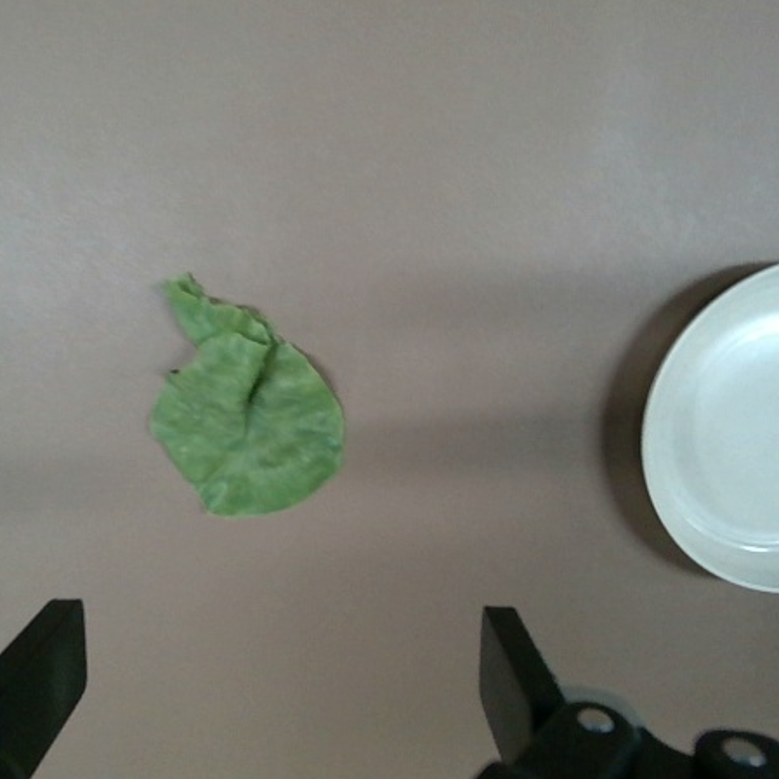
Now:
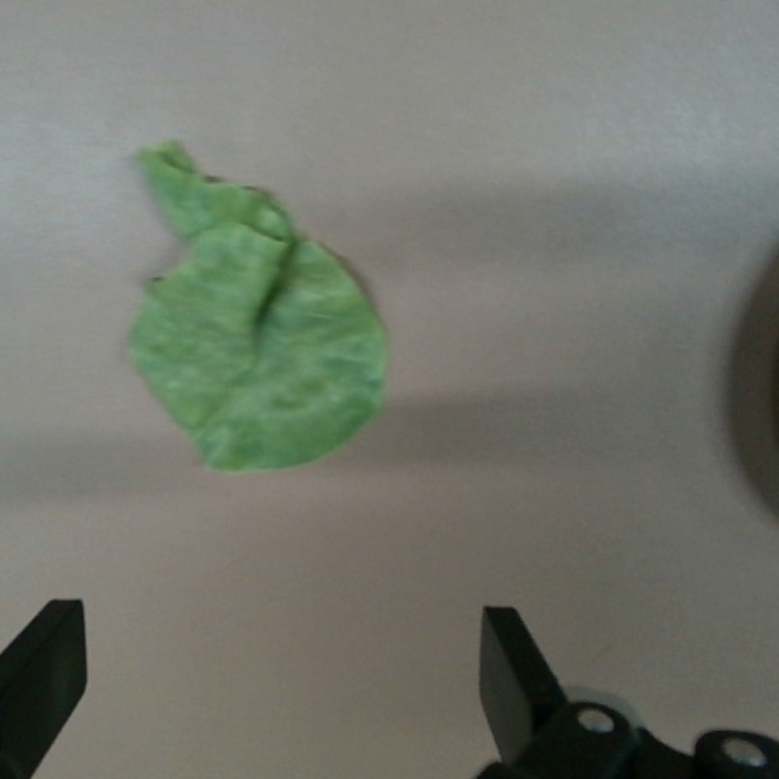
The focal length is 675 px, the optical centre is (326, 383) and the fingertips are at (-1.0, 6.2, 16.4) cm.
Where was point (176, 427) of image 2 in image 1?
[185, 482]
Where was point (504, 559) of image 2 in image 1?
[442, 586]
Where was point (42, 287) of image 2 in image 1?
[87, 377]
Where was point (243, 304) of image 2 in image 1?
[237, 390]
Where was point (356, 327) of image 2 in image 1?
[320, 405]
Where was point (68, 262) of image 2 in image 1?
[108, 359]
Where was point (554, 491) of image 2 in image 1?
[477, 530]
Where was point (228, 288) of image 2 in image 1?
[226, 379]
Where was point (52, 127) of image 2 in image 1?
[98, 263]
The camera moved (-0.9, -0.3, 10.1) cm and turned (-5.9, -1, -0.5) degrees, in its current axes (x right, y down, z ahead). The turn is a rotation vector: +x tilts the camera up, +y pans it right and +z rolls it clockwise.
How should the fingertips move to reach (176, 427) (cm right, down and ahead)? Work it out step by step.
Match in image 1: (185, 482)
Lens distortion: small
With the camera's turn undone = (185, 482) rotated by (5.9, 1, 0.5) degrees = (198, 410)
Disparity in x = 198 − 176 = 22 px
Pixels from centre = 198 − 326 = -128 px
Depth = (focal length × move right − pixels from centre × move ahead) ÷ disparity = (675 × (-0.9) − (-128) × 10.1) ÷ 22 = (-607.5 − (-1292.8)) ÷ 22 = 685.3 ÷ 22 = 31.1 cm
Right of the camera = (x − centre x) × depth ÷ focal length = (176 − 326) × 31.1 ÷ 675 = -6.9 cm
Down from the camera = (y − centre y) × depth ÷ focal length = (427 − 383) × 31.1 ÷ 675 = 2.0 cm
From the fingertips = (right, down, depth) − fingertips = (-6.9, 2.0, 31.1) − (-1.0, 6.2, 16.4) = (-5.9, -4.2, 14.7) cm
Would closing now pinch that exact spot? no
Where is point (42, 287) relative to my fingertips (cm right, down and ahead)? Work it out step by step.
Match in image 1: (87, 377)
Lens distortion: small
With the camera's turn undone = (87, 377) rotated by (5.9, 1, 0.5) degrees = (99, 305)
Disparity in x = 99 − 42 = 57 px
Pixels from centre = 99 − 326 = -227 px
Depth = (focal length × move right − pixels from centre × move ahead) ÷ disparity = (675 × (-0.9) − (-227) × 10.1) ÷ 57 = (-607.5 − (-2292.7)) ÷ 57 = 1685.2 ÷ 57 = 29.6 cm
Right of the camera = (x − centre x) × depth ÷ focal length = (42 − 326) × 29.6 ÷ 675 = -12.5 cm
Down from the camera = (y − centre y) × depth ÷ focal length = (287 − 383) × 29.6 ÷ 675 = -4.2 cm
From the fingertips = (right, down, depth) − fingertips = (-12.5, -4.2, 29.6) − (-1.0, 6.2, 16.4) = (-11.5, -10.4, 13.2) cm
Would closing now pinch that exact spot? no
